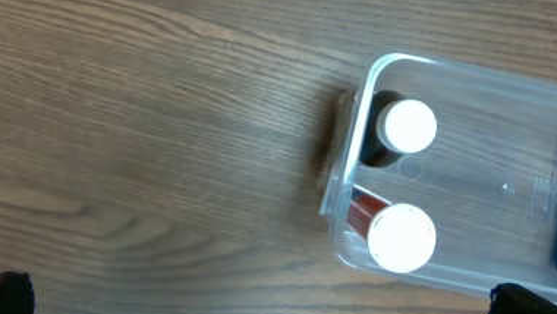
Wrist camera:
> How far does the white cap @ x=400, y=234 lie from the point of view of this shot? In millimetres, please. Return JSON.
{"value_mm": 236}
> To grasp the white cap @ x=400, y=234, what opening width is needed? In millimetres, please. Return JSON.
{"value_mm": 35}
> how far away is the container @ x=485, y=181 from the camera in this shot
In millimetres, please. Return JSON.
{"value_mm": 383}
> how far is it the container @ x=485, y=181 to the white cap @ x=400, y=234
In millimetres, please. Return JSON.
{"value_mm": 186}
